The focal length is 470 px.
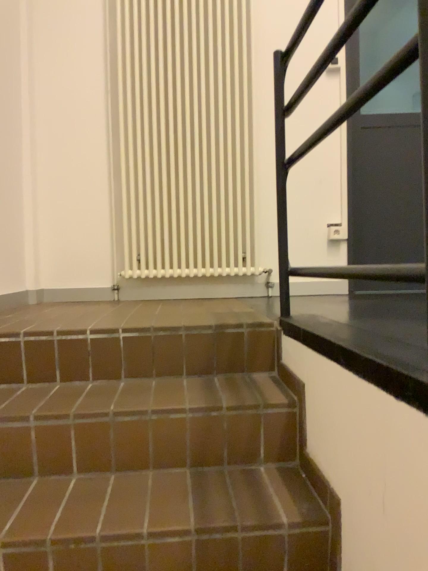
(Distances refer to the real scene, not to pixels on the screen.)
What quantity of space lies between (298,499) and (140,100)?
88.4 inches

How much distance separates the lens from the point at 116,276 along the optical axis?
277 cm

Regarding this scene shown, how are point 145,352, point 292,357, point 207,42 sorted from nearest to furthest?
point 292,357 < point 145,352 < point 207,42

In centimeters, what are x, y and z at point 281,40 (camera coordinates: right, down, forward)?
(38, -134, 266)

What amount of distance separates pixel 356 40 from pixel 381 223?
1073 mm

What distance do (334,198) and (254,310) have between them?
107cm

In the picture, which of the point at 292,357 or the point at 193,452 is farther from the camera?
the point at 292,357

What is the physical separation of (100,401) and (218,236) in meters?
1.52

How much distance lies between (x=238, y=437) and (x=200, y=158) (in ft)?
5.69

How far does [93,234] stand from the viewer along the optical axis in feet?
9.08

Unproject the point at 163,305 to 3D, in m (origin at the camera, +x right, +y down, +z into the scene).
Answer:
(-0.22, 0.11, 2.03)

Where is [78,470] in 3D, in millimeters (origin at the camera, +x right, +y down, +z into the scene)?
(-373, 528, 1306)

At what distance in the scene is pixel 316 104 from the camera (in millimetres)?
2797

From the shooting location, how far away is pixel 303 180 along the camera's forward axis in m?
2.69

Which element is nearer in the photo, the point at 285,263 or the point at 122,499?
the point at 122,499

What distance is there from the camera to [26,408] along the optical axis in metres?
1.33

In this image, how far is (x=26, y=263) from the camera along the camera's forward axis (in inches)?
96.7

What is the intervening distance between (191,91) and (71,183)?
867mm

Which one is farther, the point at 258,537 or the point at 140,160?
the point at 140,160

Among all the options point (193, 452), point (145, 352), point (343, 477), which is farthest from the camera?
point (145, 352)

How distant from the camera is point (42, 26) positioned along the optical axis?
2.73m

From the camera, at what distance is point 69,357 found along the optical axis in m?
1.57

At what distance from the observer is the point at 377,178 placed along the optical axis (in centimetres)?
278
